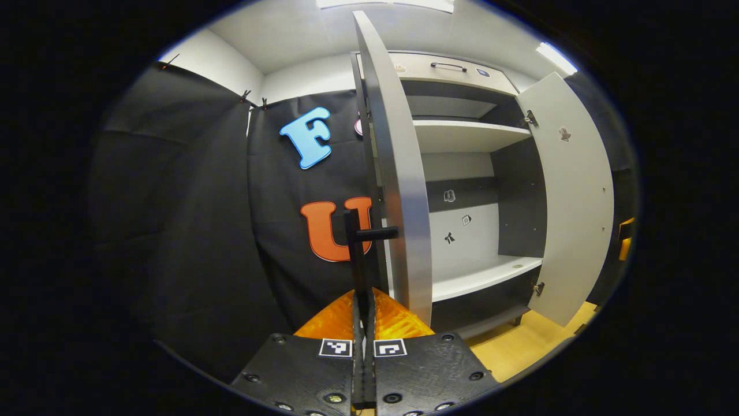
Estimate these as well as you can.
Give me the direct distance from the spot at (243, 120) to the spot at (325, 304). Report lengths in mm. 1099 mm
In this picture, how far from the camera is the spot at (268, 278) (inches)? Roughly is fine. 28 in
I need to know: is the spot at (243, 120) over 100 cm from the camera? no
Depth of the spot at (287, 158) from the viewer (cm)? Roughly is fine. 79 cm
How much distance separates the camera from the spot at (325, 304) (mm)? 794 mm
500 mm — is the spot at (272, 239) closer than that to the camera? no
